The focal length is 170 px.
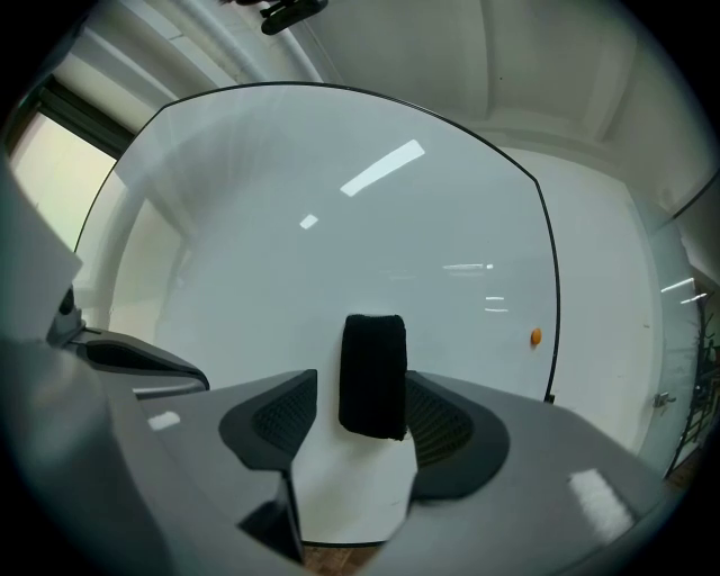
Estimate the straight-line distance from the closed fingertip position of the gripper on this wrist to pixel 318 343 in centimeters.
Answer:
6.9

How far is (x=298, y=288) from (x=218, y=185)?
0.636 ft

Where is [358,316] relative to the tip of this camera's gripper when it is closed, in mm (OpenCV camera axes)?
(4, -25, 44)

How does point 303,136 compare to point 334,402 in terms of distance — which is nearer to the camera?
point 334,402

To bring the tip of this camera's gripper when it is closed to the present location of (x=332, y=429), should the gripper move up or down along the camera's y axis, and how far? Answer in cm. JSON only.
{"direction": "down", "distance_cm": 10.2}

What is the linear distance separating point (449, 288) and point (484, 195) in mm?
227

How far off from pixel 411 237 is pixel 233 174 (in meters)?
0.263

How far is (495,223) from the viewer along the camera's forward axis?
0.834ft

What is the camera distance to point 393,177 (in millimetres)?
226

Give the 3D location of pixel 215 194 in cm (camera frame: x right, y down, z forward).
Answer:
(-19.6, -12.3, 17.1)

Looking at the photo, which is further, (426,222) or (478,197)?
(478,197)

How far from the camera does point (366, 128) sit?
24.4 centimetres

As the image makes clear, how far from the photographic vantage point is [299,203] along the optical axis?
190 millimetres

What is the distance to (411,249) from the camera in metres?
0.205

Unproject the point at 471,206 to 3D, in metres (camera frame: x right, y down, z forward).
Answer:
(0.191, -0.136, 0.248)

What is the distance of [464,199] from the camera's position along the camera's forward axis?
248 millimetres

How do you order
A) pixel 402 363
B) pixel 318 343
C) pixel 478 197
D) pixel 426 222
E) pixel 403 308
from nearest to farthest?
pixel 402 363 → pixel 318 343 → pixel 403 308 → pixel 426 222 → pixel 478 197

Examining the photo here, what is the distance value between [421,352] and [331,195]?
0.221 metres

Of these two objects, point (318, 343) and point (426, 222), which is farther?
point (426, 222)

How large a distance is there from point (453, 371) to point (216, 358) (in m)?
0.276

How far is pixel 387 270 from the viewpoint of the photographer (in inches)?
7.62

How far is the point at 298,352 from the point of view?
0.522 ft

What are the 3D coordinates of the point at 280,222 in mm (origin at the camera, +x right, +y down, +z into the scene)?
(-94, -73, 181)

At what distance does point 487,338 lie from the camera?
20.4cm

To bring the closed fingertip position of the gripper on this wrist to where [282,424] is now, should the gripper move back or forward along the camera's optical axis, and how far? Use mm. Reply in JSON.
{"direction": "back", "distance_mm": 48}

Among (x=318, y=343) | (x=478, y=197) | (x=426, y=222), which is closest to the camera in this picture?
(x=318, y=343)

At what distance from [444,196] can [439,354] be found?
0.236m
